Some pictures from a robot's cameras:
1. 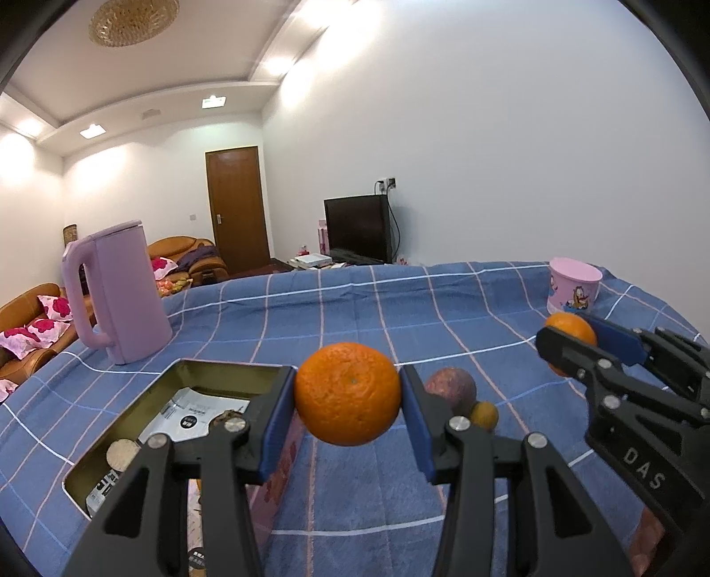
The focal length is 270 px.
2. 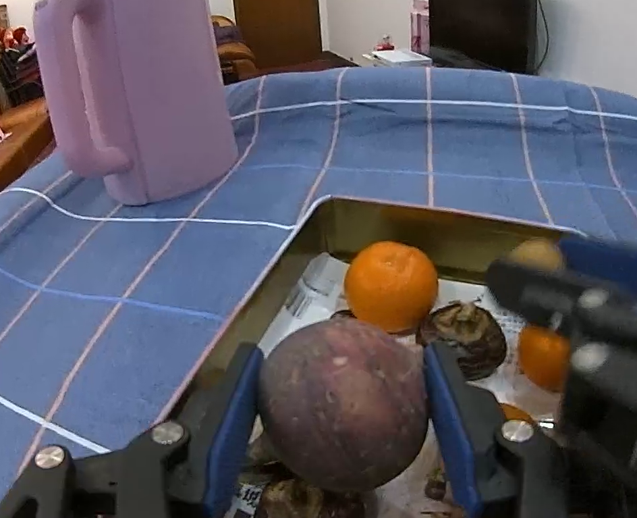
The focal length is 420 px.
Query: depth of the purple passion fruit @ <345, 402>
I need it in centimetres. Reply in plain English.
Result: The z-distance from the camera to the purple passion fruit @ <345, 402> is 9 centimeters.
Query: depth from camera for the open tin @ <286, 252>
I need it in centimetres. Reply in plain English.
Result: The open tin @ <286, 252> appears at a camera distance of 19 centimeters.
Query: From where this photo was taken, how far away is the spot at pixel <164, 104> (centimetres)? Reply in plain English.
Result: The distance from the camera to the spot at pixel <164, 104> is 30 centimeters.
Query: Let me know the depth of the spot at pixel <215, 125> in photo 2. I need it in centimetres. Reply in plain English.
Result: Measured from the camera, the spot at pixel <215, 125> in photo 2 is 35 centimeters away.
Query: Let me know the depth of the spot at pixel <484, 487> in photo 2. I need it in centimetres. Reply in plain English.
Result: The z-distance from the camera to the spot at pixel <484, 487> in photo 2 is 6 centimeters.
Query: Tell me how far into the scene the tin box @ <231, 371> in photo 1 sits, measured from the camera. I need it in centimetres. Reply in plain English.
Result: In camera coordinates, the tin box @ <231, 371> in photo 1 has a depth of 24 centimeters.
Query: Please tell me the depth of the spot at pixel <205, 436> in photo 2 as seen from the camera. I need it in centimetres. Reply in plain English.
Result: From where the picture was taken, the spot at pixel <205, 436> in photo 2 is about 8 centimeters away.
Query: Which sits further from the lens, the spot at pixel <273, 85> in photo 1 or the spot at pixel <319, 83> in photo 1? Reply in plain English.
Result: Between the spot at pixel <273, 85> in photo 1 and the spot at pixel <319, 83> in photo 1, the one that lies farther from the camera is the spot at pixel <273, 85> in photo 1.
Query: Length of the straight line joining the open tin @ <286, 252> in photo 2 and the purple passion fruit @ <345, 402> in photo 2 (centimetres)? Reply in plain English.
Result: The purple passion fruit @ <345, 402> in photo 2 lies at a distance from the open tin @ <286, 252> in photo 2 of about 11 centimeters.
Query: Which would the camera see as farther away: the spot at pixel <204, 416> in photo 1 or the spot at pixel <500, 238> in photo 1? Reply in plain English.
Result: Comparing how far the spot at pixel <204, 416> in photo 1 and the spot at pixel <500, 238> in photo 1 are from the camera, the farther is the spot at pixel <500, 238> in photo 1.
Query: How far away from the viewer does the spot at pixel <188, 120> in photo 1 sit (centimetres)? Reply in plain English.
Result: The distance from the camera to the spot at pixel <188, 120> in photo 1 is 302 centimeters.
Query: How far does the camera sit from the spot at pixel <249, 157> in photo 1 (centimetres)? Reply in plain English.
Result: As far as I can tell, the spot at pixel <249, 157> in photo 1 is 376 centimeters from the camera.
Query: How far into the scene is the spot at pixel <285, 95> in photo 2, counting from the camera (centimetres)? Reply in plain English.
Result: The spot at pixel <285, 95> in photo 2 has a depth from the camera of 41 centimeters.
